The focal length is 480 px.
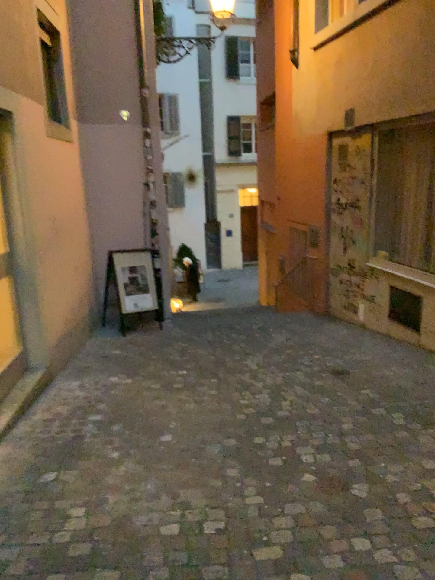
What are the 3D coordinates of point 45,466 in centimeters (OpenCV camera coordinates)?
(-104, 112, 295)

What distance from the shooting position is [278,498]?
2.49 m

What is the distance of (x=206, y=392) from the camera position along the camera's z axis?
4219 millimetres

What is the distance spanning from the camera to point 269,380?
441cm

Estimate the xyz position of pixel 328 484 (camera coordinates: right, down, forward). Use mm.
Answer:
(599, 1076, 2582)

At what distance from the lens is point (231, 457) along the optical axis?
297 centimetres

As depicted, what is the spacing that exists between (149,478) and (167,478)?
104mm

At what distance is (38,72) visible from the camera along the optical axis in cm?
449

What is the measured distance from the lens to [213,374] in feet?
15.4

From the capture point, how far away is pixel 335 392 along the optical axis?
158 inches

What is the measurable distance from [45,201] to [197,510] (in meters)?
3.20

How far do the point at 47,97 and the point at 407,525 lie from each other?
4.61 metres

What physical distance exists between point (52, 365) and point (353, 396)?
9.01 ft

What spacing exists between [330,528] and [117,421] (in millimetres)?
1890

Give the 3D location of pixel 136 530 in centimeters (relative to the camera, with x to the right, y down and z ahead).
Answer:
(-38, 116, 227)

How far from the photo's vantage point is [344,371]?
14.8ft

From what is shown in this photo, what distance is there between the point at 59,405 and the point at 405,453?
105 inches

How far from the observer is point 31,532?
2297 millimetres
